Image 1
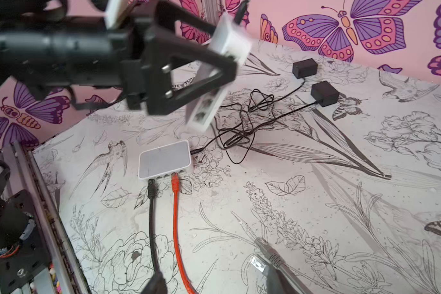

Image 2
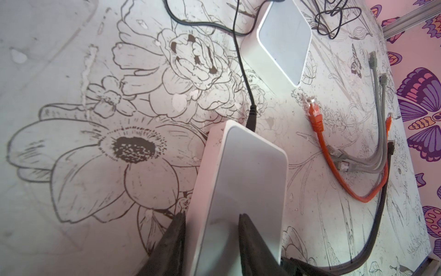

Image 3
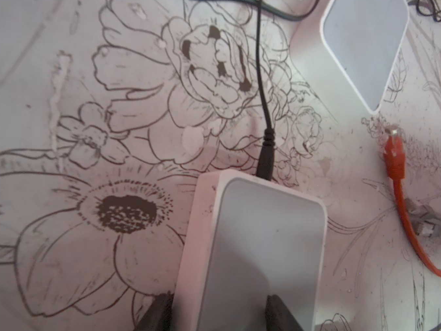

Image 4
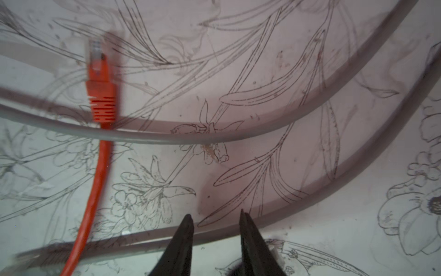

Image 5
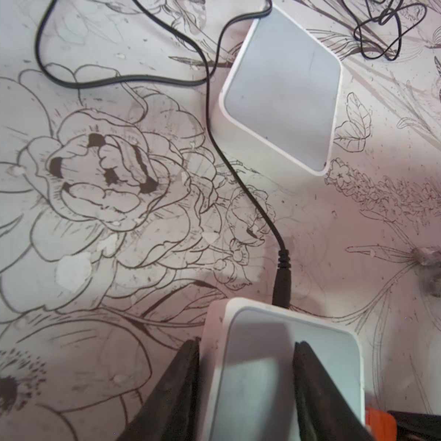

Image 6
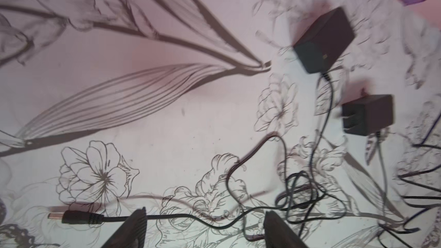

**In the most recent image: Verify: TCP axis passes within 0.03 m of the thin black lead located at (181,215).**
no

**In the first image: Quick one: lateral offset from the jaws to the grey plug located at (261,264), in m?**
0.064 to the right

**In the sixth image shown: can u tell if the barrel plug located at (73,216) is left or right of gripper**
left

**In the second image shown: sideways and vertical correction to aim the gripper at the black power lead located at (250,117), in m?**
0.036 to the right / 0.039 up

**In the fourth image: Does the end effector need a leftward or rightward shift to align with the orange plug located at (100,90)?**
left

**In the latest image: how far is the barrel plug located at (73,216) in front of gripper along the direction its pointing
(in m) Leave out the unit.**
0.026

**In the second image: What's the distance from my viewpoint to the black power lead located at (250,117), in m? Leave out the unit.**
0.139

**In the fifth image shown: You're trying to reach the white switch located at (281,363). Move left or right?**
right

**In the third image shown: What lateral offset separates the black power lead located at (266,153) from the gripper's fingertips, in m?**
0.026 to the right

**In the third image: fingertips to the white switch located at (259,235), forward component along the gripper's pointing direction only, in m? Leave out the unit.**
0.011

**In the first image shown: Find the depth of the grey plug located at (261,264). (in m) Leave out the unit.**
0.289

